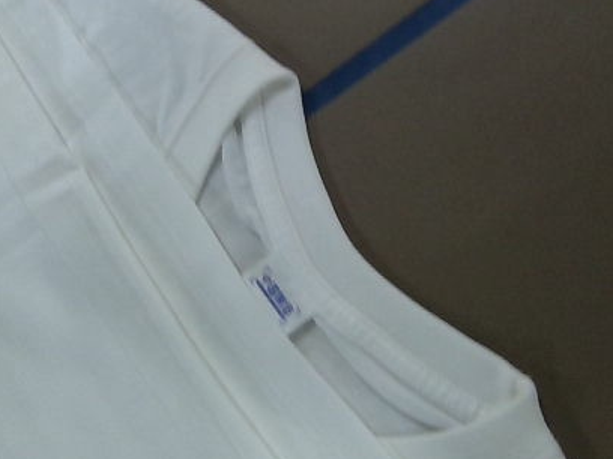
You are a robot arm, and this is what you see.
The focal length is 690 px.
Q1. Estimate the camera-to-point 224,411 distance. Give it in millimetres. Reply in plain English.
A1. The depth is 251mm.

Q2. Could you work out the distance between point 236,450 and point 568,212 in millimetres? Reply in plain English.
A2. Straight line: 140mm.

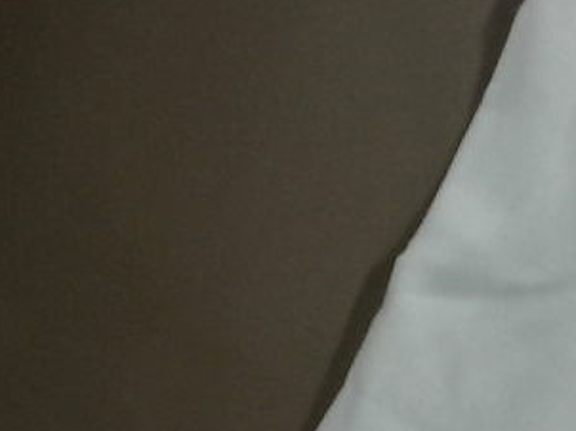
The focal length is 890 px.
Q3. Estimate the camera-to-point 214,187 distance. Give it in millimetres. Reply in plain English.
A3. The depth is 165mm.

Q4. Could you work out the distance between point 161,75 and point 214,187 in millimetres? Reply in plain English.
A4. Straight line: 23mm.

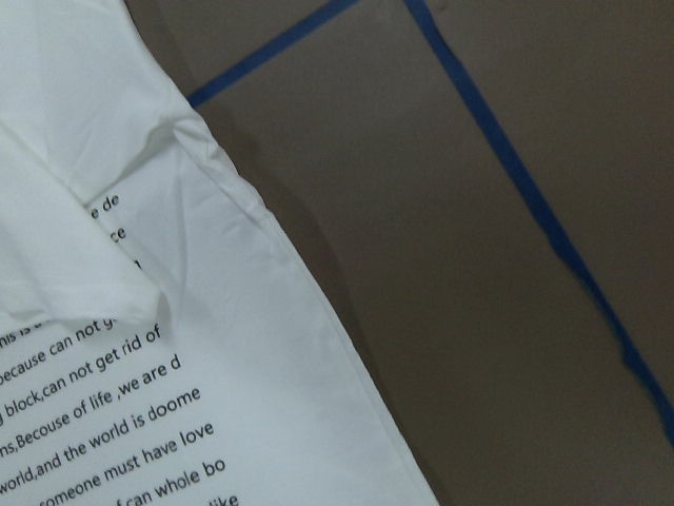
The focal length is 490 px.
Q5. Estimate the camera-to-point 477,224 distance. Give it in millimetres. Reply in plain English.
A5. The depth is 269mm.

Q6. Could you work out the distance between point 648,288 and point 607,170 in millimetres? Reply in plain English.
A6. Straight line: 64mm.

